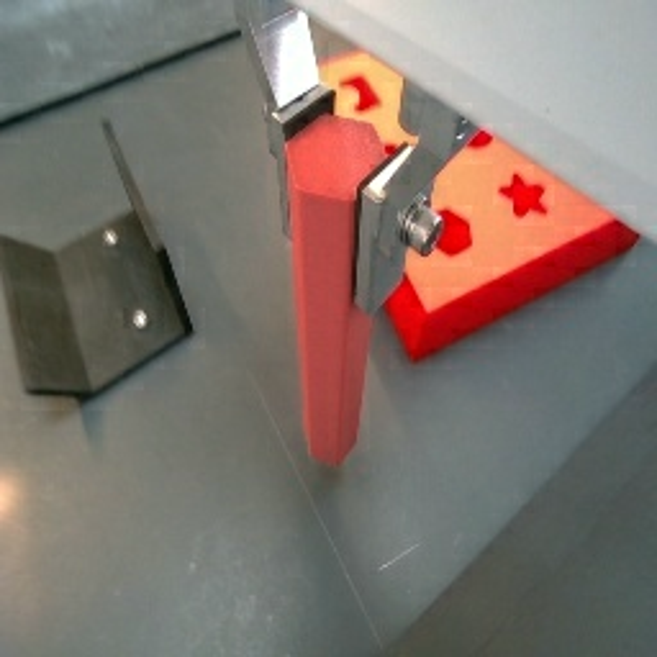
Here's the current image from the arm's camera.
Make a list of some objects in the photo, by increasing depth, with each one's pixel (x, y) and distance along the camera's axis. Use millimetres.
red shape sorting board: [327, 162]; 128 mm
red shape sorting board: [514, 232]; 293 mm
black metal bracket: [85, 314]; 311 mm

